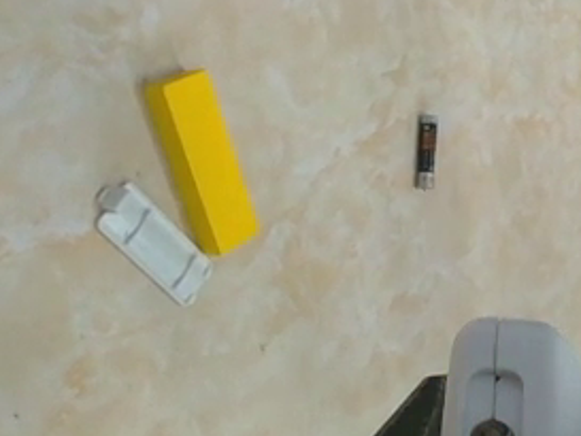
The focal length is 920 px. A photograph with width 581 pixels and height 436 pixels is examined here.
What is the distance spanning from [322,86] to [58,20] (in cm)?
14.4

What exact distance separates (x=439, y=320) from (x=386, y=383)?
0.060 meters

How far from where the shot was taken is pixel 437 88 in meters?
0.554

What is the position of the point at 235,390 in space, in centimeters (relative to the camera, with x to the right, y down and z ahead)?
(-2.4, 8.0, 44.1)

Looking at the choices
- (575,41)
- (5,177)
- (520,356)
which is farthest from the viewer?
(575,41)

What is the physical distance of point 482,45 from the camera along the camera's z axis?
587mm

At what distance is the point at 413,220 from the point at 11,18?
0.249 m

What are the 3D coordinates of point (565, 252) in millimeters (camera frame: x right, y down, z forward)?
(205, 25, 672)

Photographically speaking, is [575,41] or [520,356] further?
[575,41]

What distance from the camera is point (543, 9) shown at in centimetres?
64.5

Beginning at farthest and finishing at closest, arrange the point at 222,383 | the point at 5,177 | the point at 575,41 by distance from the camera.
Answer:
the point at 575,41, the point at 222,383, the point at 5,177

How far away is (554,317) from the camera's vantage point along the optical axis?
66.2 cm

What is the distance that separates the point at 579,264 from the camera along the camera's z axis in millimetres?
693

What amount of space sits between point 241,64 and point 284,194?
64mm

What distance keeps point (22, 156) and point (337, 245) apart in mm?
174

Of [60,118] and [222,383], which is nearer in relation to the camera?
[60,118]

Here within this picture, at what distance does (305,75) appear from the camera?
0.473 meters

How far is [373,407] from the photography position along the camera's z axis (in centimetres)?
51.1

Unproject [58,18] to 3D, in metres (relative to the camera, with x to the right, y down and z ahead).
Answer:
(-0.082, -0.073, 0.379)

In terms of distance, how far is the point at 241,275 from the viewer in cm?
44.4

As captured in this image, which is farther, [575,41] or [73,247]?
[575,41]

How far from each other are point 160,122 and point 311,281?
0.388ft

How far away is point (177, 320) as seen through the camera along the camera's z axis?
0.417 meters
